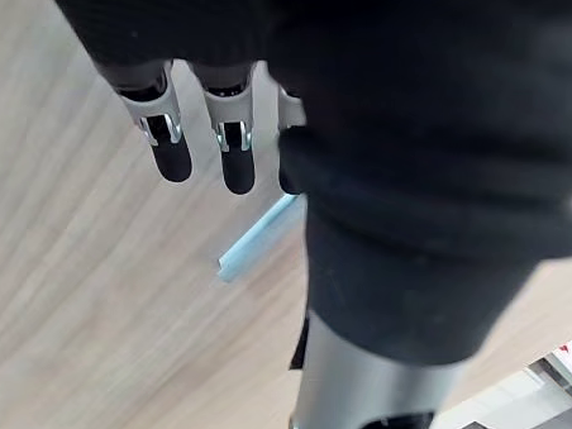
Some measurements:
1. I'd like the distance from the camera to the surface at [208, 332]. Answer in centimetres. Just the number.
34.4
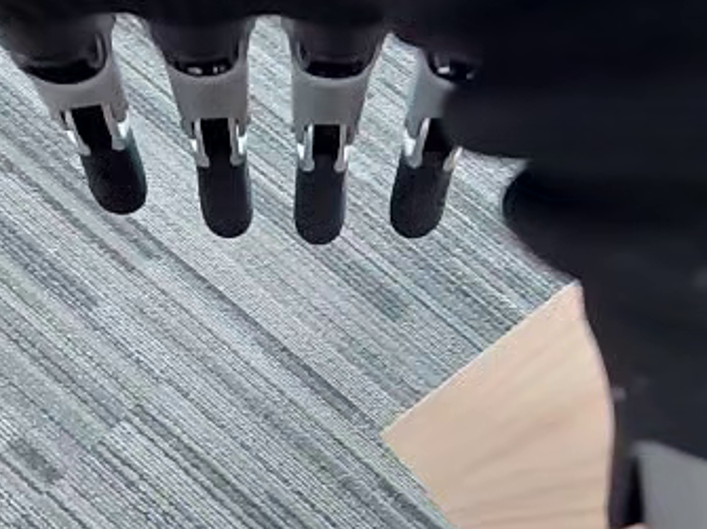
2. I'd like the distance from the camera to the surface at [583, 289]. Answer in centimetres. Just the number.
5.6
